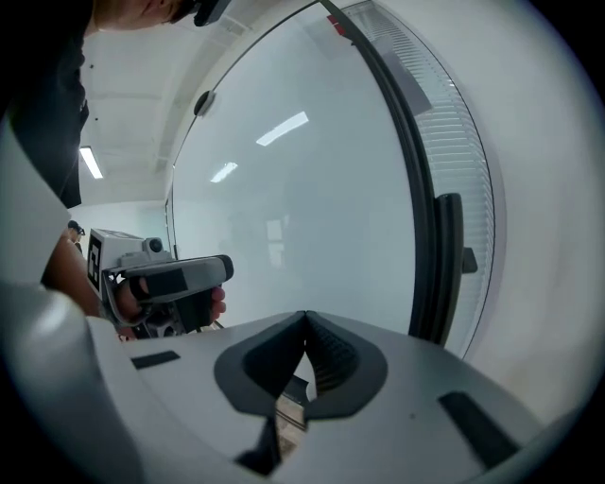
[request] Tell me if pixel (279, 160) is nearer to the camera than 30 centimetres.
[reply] Yes.
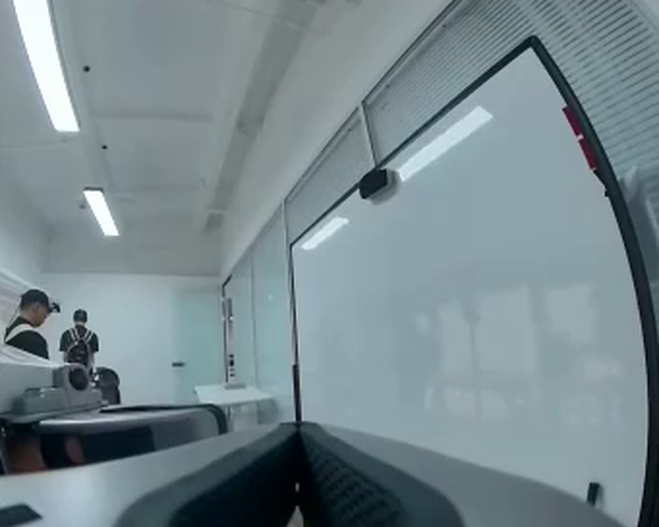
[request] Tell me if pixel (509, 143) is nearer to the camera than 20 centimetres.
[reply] No.
